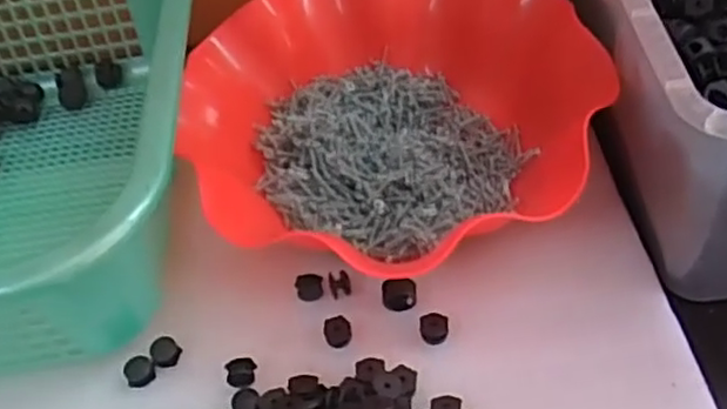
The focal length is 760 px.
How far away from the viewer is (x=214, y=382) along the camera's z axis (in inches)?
14.01

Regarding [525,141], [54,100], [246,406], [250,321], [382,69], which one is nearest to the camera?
[246,406]

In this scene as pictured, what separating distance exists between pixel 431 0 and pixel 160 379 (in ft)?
0.871

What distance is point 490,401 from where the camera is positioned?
338mm

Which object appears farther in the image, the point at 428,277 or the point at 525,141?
the point at 525,141

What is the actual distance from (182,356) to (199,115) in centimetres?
14.5

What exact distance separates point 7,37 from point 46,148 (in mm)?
92

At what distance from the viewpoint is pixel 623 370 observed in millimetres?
342

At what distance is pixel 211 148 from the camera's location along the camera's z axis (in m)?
0.433

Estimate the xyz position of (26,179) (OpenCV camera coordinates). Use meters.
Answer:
(-0.207, -0.016, 0.470)

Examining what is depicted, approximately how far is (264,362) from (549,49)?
22.4 centimetres

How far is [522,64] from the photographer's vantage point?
1.411 ft

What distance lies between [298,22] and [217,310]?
18.9cm

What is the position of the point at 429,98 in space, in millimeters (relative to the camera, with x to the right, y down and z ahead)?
(39, -64, 454)

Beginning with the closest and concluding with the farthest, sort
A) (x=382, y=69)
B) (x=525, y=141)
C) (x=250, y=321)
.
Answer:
1. (x=250, y=321)
2. (x=525, y=141)
3. (x=382, y=69)

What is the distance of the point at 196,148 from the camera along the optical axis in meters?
0.429

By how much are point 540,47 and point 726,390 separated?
0.199 m

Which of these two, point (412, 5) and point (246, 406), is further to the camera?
point (412, 5)

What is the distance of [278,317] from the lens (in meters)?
0.377

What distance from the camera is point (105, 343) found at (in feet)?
1.209

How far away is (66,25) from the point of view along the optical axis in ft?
1.680

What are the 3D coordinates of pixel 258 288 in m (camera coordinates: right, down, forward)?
(-0.053, 0.042, 0.385)

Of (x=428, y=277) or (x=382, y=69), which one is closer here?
(x=428, y=277)
